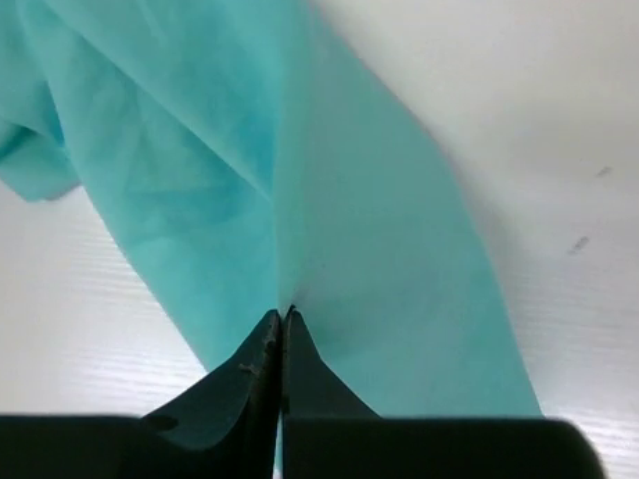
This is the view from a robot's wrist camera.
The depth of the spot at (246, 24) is 240 mm.
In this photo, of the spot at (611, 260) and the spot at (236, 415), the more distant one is the spot at (611, 260).
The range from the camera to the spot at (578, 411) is 280 mm.
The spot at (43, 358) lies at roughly 302 mm from the camera.
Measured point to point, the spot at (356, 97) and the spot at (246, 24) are 59 mm apart.
